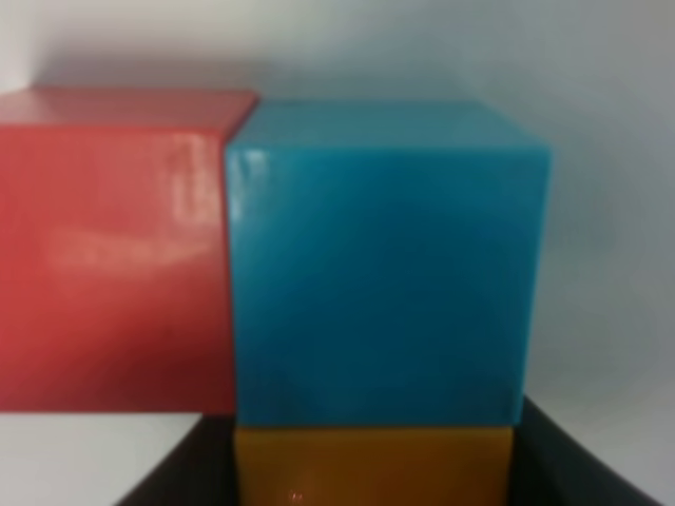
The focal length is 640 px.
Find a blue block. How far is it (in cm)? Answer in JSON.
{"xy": [386, 264], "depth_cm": 8.5}
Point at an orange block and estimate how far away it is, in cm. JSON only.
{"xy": [370, 465], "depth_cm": 9.6}
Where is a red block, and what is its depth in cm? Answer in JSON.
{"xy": [111, 253], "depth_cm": 8.4}
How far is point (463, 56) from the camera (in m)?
0.115
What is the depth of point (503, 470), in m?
0.098
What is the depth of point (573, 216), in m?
0.125
